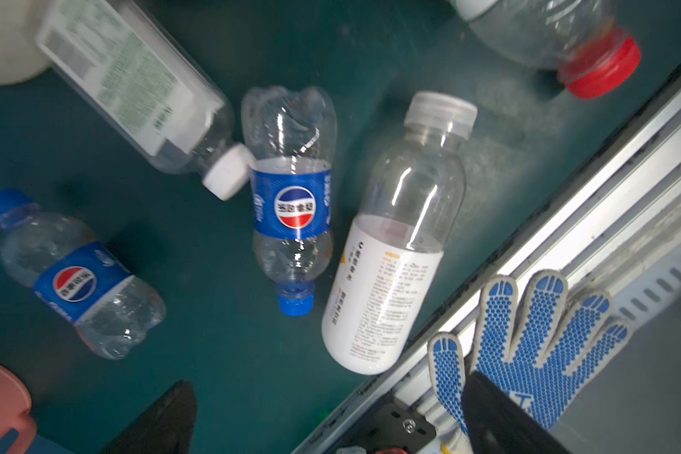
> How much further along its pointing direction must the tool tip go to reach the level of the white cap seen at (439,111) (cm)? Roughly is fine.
11 centimetres
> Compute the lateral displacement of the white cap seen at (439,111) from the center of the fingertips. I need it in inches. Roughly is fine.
Right: 3 inches
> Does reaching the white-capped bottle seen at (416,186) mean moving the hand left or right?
Right
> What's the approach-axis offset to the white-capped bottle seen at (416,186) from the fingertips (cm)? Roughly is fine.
11 centimetres
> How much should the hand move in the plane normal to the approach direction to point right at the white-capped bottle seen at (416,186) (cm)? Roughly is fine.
Right: 6 centimetres and up: 3 centimetres
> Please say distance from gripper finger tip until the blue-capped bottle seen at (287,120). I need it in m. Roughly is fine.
0.14 metres
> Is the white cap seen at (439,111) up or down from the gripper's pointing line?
Up
